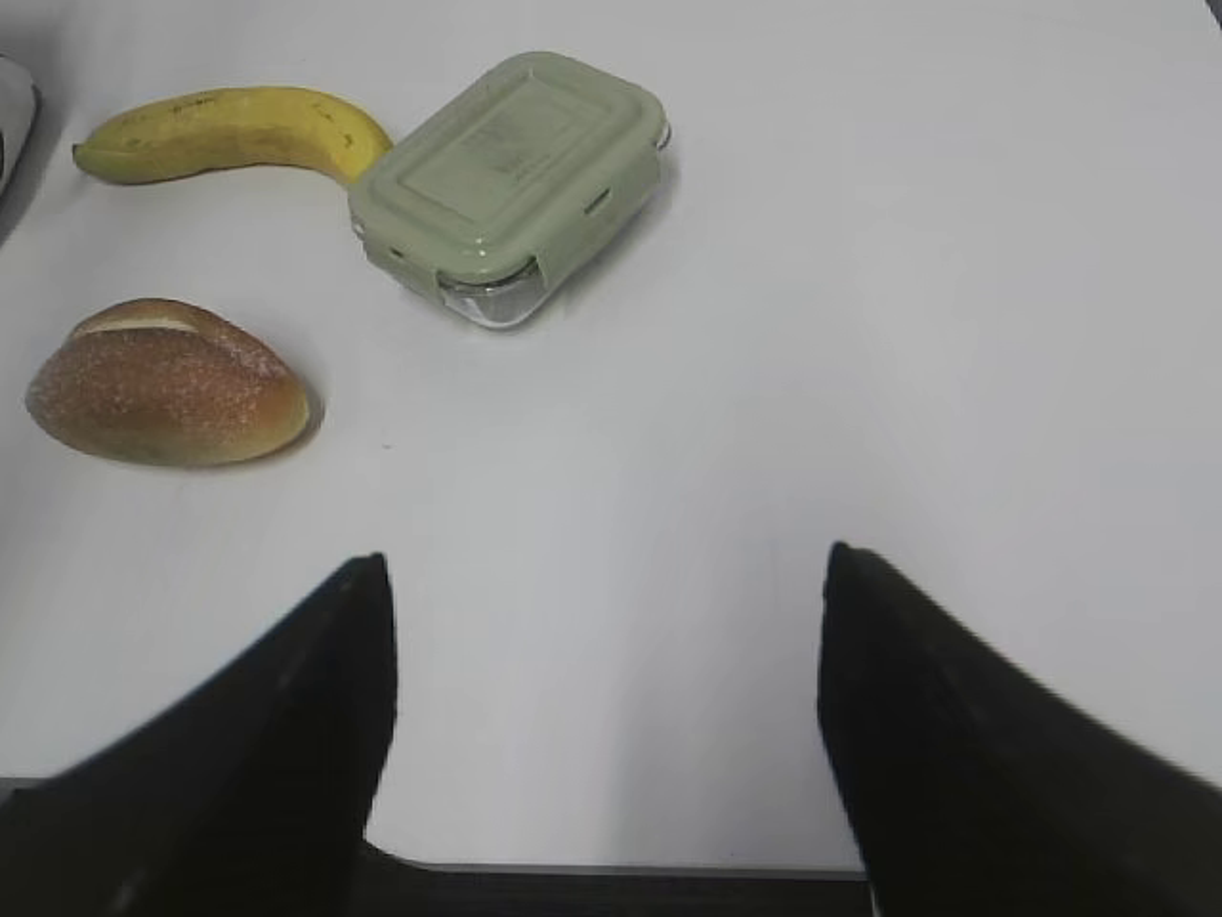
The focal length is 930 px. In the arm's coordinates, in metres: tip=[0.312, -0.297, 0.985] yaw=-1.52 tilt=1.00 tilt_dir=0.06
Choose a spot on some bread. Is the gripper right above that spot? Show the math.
Bread: pixel (167, 384)
Spot straight below the gripper: (601, 870)
Offset right in the picture ≈ -0.168 m
Offset up in the picture ≈ 0.170 m
Picture right, in the arm's axes = (cos(yaw), sin(yaw)) = (cos(-1.52), sin(-1.52)) = (0.051, -0.999)
Picture up, in the arm's axes = (-sin(yaw), cos(yaw)) = (0.999, 0.051)
Move = offset right × picture right + offset up × picture up = -0.168 × (0.051, -0.999) + 0.170 × (0.999, 0.051) = (0.161, 0.177) m
New position = tip + move = (0.312, -0.297) + (0.161, 0.177) = (0.473, -0.120) m
Distance to move = √(0.161² + 0.177²) = 0.239 m
Lined up (within 0.02 m)? 0.239 ≥ 0.02, so no
